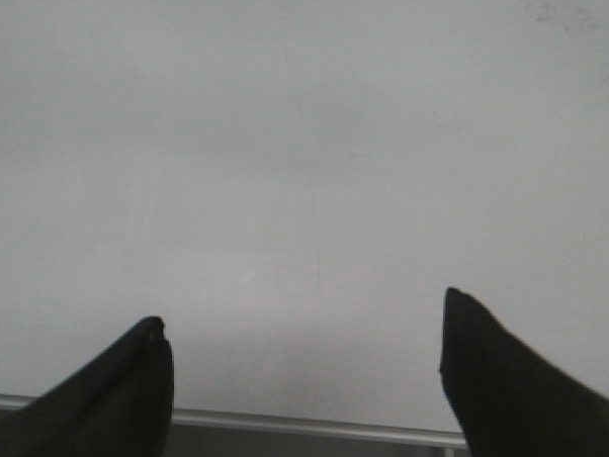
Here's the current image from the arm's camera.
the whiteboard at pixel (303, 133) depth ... 299 millimeters
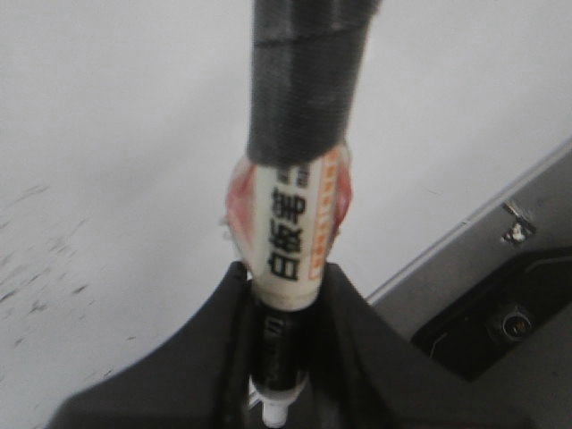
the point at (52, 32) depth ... 150 millimeters
